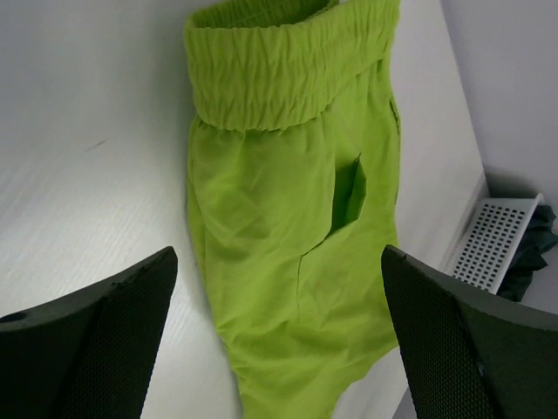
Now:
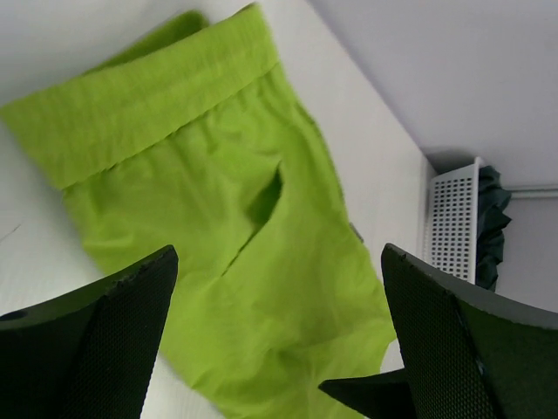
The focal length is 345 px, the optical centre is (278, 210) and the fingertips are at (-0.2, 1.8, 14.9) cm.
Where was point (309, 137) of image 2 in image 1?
[391, 133]
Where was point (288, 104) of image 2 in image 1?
[385, 95]
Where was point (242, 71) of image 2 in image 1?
[370, 51]
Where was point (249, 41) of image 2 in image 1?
[384, 21]
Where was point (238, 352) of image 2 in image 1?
[270, 314]
